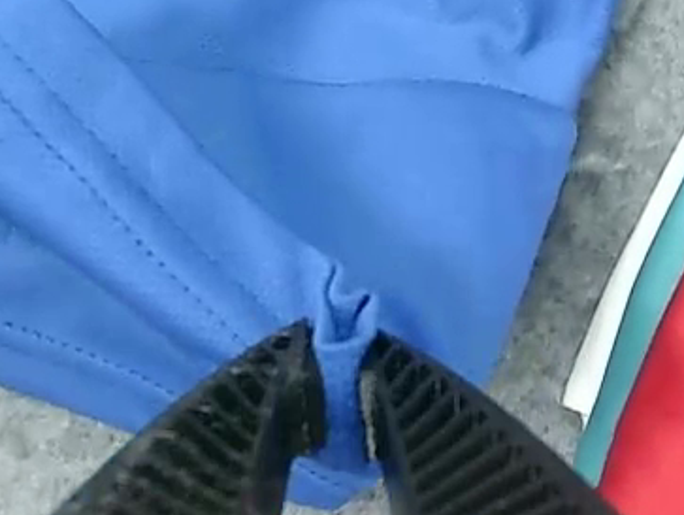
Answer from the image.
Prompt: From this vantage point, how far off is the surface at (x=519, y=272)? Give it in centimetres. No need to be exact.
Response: 18 centimetres.

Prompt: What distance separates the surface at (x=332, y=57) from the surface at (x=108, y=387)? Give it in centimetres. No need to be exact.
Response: 8 centimetres.

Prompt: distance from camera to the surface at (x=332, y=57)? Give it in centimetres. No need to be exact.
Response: 18 centimetres.

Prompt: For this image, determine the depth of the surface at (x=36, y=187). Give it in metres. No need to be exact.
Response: 0.16 metres.

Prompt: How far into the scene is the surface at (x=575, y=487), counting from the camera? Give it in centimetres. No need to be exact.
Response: 10 centimetres.

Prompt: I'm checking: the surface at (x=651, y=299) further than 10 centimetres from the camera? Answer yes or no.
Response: Yes.

